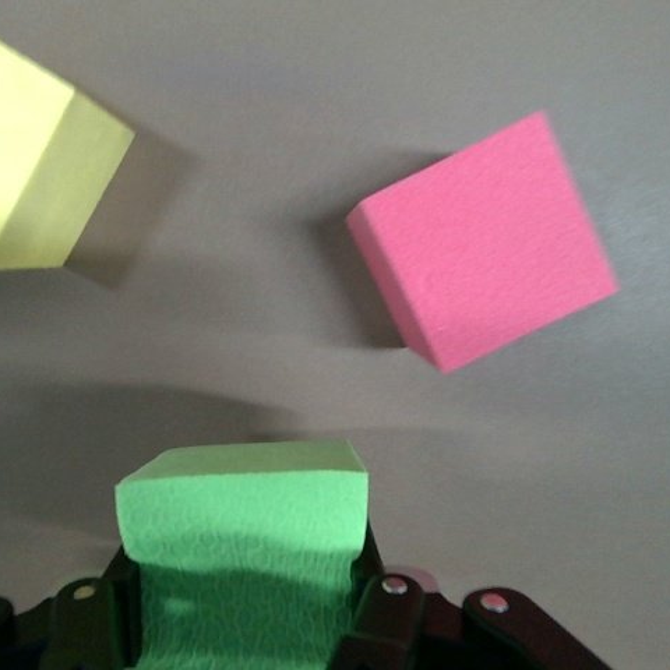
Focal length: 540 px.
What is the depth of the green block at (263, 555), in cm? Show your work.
Physical size ≈ 5.5 cm
Edge pixels: (129, 555), (356, 555)
Size in the image = 356 − 129 = 227 px
Distance = focal length × physical size ÷ size in the image = 540 × 5.5 ÷ 227 = 13.1 cm
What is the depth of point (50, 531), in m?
0.242
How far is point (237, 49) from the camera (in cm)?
21.4
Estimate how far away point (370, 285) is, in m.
0.221
